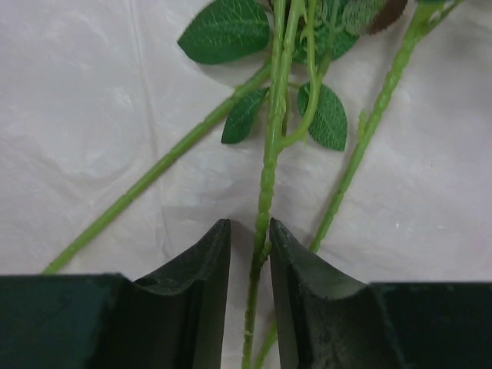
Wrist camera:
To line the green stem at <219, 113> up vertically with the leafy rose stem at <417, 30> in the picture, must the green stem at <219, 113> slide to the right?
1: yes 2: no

1

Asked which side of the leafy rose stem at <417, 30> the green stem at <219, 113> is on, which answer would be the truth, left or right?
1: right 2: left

2

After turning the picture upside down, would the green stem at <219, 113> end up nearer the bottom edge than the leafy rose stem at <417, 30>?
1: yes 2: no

2

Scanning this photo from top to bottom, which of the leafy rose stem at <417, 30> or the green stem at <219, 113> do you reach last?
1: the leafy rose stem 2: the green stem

2

